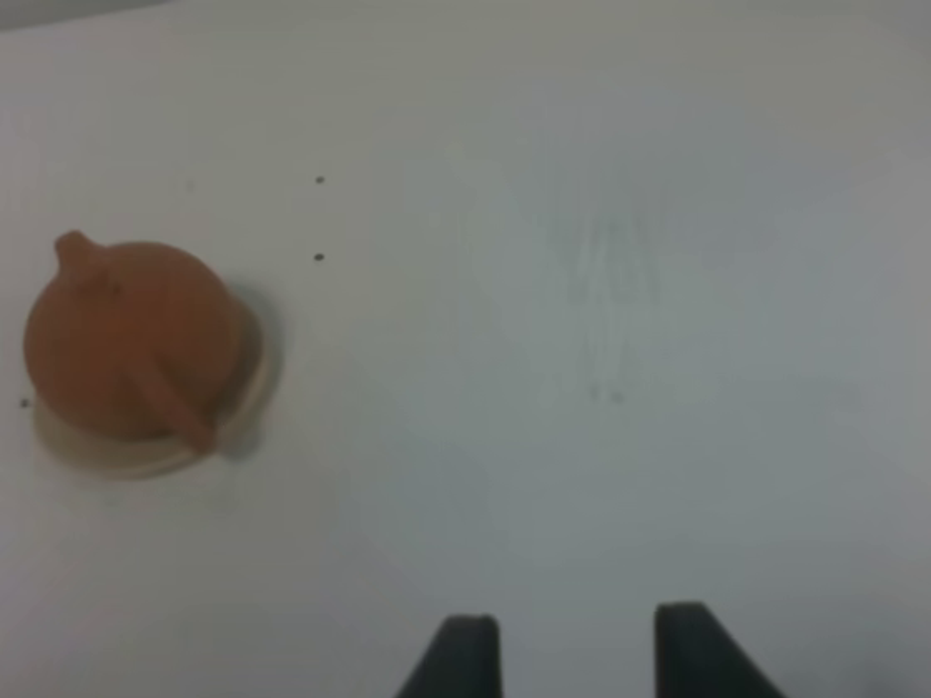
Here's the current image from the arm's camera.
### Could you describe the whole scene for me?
A rounded reddish-brown object with a spout and a straight handle, like a small teapot, sits on a pale round base at the left of a plain whitish surface. A few small dark spots and some faint reflections show on the surface. Two dark gripper tips poke in at the bottom edge.

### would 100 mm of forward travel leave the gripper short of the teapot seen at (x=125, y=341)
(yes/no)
yes

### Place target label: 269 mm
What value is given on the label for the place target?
269 mm

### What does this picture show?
It shows a brown teapot-like object on a pale round base, resting on a mostly empty light surface with two dark gripper tips at the bottom edge.

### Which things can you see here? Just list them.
Brown teapot-like object, pale round base, light surface, dark gripper tips

